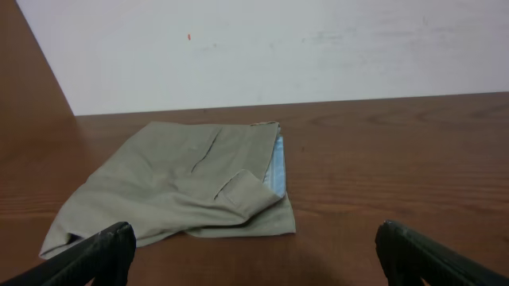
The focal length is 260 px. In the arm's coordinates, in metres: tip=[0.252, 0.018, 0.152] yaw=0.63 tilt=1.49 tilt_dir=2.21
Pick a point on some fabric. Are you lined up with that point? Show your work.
Fabric: pixel (177, 183)
Going straight down, the gripper lands: below the image
Gap right in the image ≈ -0.117 m
Gap up in the image ≈ 0.208 m
Image right, in the arm's axes = (cos(yaw), sin(yaw)) = (cos(0.63), sin(0.63)) = (0.808, 0.589)
Image up, in the arm's axes = (-sin(yaw), cos(yaw)) = (-0.589, 0.808)
Move = gap right * image right + gap up * image up = -0.117 * (0.808, 0.589) + 0.208 * (-0.589, 0.808) = (-0.217, 0.099) m
New position = tip + move = (0.252, 0.018) + (-0.217, 0.099) = (0.035, 0.117) m
Length of the move = sqrt((-0.217)^2 + 0.099^2) = 0.239 m
Lined up (within 0.02 m)? 0.239 >= 0.02, so no
